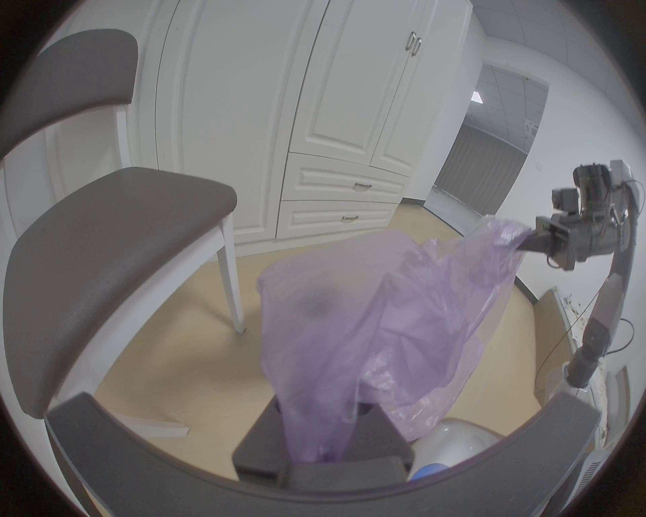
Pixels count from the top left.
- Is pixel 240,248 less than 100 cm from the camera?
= Yes.
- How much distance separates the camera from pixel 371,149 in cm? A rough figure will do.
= 67
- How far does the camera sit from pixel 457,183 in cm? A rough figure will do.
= 489
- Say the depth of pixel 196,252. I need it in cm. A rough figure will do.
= 21
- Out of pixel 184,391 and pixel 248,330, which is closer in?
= pixel 184,391
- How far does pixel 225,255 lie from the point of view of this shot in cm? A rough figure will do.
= 29
